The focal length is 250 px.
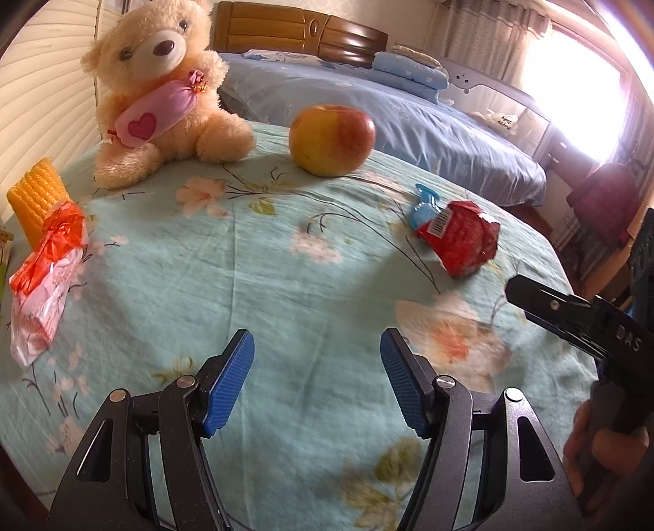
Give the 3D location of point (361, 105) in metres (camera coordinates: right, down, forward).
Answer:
(0.087, -0.306, 0.396)

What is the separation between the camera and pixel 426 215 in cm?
23.1

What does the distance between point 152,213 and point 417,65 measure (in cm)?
178.0

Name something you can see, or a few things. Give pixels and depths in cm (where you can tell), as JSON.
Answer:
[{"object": "orange-and-clear plastic wrapper", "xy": [43, 270]}, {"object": "crumpled red snack wrapper", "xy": [460, 241], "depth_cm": 18.6}, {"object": "yellow ridged block", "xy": [37, 200]}, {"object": "teddy bear", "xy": [160, 86], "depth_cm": 15.0}, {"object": "small blue scrap", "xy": [423, 204], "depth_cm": 24.6}, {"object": "apple", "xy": [331, 139], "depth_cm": 22.3}]

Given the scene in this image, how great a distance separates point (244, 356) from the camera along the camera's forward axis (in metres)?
0.10

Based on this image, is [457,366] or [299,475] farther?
[457,366]

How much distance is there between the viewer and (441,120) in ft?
1.63

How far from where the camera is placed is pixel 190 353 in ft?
0.39

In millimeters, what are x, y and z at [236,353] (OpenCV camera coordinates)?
(-32, 34, 94)

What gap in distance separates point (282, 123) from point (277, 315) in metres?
0.51

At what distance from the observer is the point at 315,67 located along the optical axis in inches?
51.91

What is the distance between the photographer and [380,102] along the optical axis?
414mm

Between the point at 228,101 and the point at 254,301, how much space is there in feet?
4.00

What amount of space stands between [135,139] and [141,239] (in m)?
0.11

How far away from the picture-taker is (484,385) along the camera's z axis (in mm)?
136

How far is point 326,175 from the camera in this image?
0.26 m

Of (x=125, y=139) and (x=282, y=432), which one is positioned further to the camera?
(x=125, y=139)

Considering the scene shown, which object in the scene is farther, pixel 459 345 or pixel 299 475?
pixel 459 345
